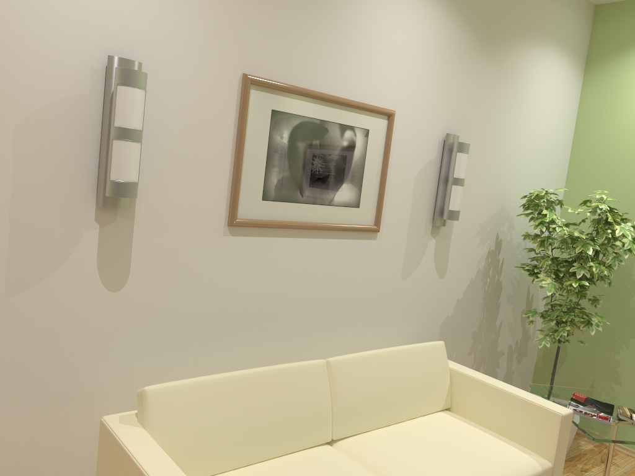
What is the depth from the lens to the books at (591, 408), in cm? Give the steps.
Opposite edges: (570, 400), (612, 415)
Real size parallel to the image plane ≈ 26.0 cm
Size in the image = √((612 - 570)² + (415 - 400)²) = 45 px
Focal length ≈ 550 px
Depth = focal length · real size / size in the image = 550 · 26.0 / 45 = 317.8 cm
